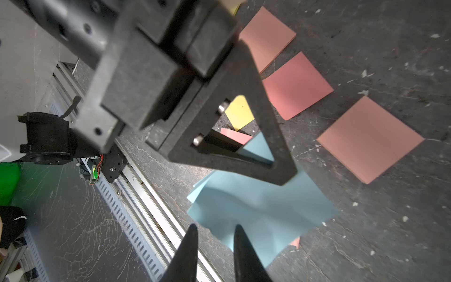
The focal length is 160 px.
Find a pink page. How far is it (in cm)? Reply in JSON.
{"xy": [296, 86], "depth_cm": 24.7}
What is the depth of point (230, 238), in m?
0.117
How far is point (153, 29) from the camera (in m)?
0.048
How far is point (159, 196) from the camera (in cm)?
34.1
